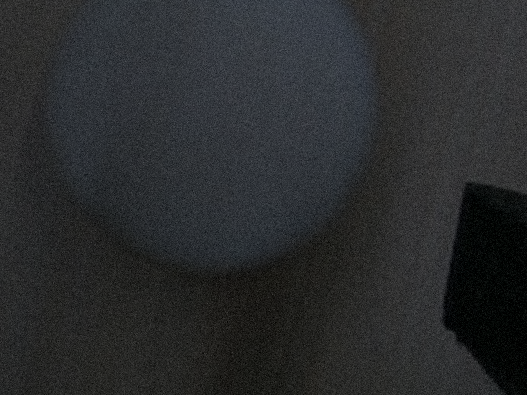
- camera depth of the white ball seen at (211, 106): 12.3 centimetres.
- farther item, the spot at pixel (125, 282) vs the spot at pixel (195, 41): The spot at pixel (125, 282).
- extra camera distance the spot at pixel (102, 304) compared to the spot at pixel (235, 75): 3.6 centimetres.
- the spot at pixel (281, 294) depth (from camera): 16.0 centimetres.
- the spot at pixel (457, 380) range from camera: 16.2 centimetres.
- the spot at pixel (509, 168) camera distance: 16.1 centimetres.
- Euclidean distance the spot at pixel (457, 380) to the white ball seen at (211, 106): 8.8 centimetres.
